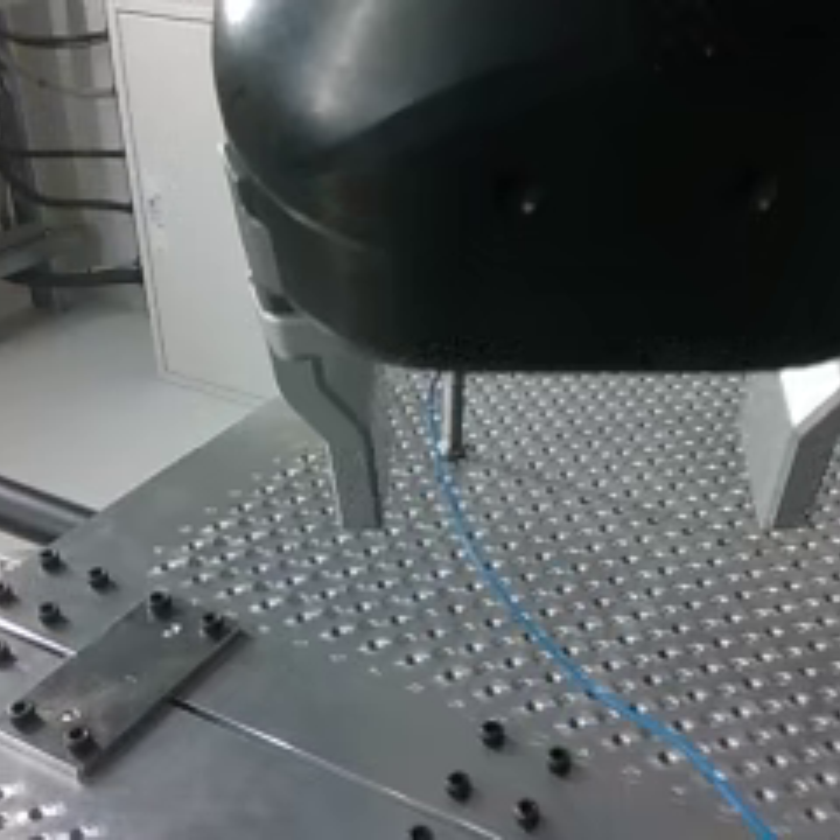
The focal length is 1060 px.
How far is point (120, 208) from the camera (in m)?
2.195
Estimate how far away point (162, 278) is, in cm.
197.0
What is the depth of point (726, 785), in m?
0.410
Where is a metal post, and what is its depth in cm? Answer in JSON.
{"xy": [22, 512], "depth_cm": 61.2}
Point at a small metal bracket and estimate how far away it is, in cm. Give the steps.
Position in the image: (68, 726)
Endpoints: (32, 754), (202, 613)
Size in the image = √((202 - 32)² + (754 - 613)²) = 221 px
Real size ≈ 9.5 cm
Distance = focal length × real size / size in the image = 1060 × 9.5 / 221 = 45.6 cm
